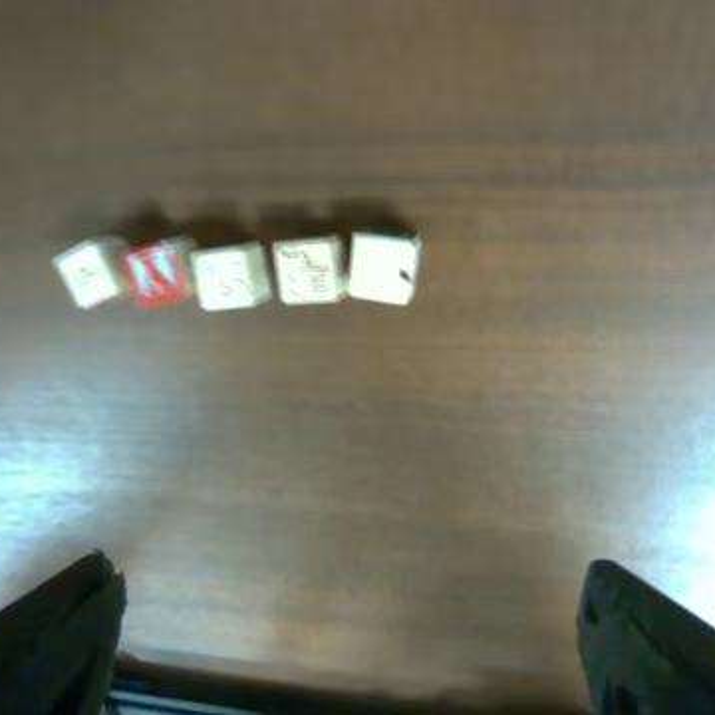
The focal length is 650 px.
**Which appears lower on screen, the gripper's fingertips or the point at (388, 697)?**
the point at (388, 697)

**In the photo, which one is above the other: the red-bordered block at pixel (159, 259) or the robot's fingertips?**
the red-bordered block at pixel (159, 259)

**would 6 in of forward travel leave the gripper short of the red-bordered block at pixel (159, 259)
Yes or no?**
yes

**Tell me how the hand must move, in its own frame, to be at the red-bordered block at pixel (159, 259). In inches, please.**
left 4.0 / down 1.0 / forward 10.4

